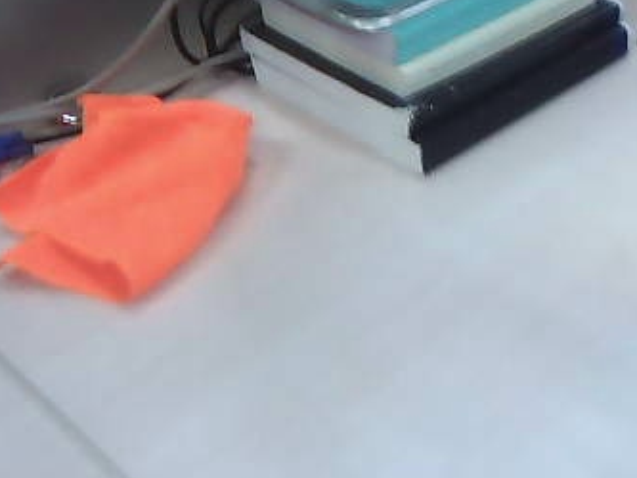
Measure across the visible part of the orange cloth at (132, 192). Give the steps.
Actual size ≈ 14.7 cm
Edge pixels: (30, 164), (218, 216)
Size in the image = √((218 - 30)² + (216 - 164)²) = 195 px
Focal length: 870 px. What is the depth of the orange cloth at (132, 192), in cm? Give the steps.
Depth = focal length × actual size / size in the image = 870 × 14.7 / 195 = 65.6 cm
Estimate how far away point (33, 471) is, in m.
0.477
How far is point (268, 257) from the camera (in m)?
0.615
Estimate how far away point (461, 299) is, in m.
0.587
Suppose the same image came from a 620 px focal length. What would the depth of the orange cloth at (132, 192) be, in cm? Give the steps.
Depth = focal length × actual size / size in the image = 620 × 14.7 / 195 = 46.7 cm
